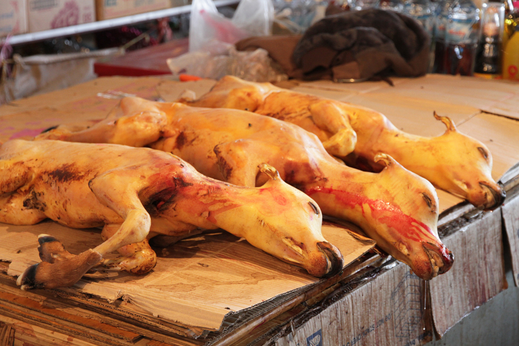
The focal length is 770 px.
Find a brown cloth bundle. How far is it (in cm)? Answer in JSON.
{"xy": [351, 47], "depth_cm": 220.2}
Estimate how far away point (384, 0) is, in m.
2.540
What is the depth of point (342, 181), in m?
1.354
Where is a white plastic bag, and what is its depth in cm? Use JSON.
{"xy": [227, 64], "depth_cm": 227.7}
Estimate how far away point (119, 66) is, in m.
2.573
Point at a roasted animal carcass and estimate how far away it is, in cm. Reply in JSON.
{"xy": [296, 163], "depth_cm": 137.0}
